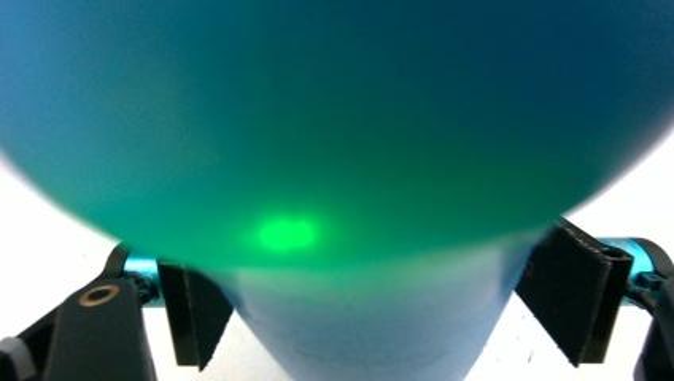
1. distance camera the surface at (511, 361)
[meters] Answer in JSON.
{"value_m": 0.138}
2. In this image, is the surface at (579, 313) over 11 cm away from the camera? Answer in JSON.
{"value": false}
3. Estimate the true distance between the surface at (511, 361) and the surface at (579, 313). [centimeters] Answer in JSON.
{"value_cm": 8.2}
